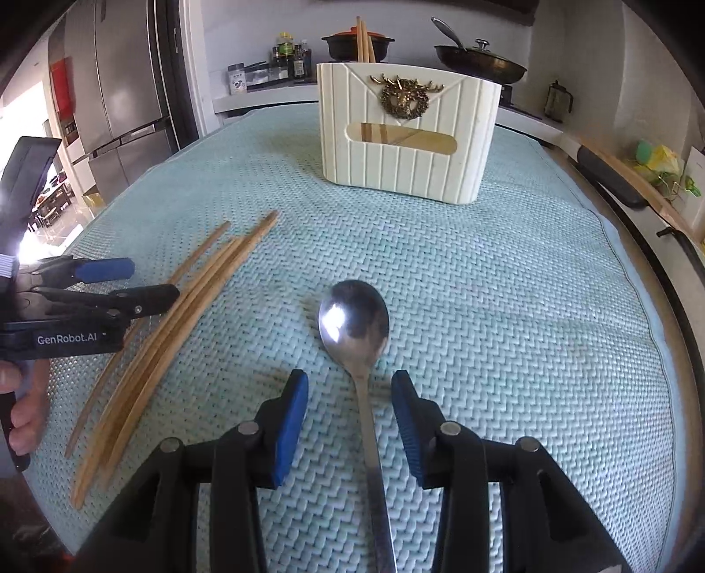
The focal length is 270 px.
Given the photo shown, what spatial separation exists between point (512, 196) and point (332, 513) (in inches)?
13.13

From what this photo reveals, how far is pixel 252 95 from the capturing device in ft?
1.915

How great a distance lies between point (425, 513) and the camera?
87mm

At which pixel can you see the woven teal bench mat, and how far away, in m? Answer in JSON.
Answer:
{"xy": [507, 309], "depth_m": 0.157}

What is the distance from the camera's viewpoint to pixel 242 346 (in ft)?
0.455

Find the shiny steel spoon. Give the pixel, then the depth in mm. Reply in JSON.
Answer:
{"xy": [355, 326], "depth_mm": 131}

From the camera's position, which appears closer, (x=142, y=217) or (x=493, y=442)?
(x=493, y=442)

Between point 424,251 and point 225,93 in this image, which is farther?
point 225,93

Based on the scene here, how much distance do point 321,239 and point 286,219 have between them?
0.045m

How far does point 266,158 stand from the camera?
311mm

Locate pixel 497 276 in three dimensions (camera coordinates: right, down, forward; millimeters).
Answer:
(107, -21, 174)

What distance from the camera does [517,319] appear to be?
15.0 centimetres

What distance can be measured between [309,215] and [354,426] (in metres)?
0.167

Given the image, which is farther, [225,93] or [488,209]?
[225,93]

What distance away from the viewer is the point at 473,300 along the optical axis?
162 millimetres

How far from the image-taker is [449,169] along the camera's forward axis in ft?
0.670

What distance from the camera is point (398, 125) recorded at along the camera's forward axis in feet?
0.615

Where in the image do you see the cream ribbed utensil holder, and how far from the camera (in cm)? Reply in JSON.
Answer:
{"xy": [406, 150], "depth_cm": 20.4}

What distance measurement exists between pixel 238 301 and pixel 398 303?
9.8cm

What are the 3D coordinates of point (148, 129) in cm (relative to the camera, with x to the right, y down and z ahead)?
(-73.9, -64.9, 63.4)
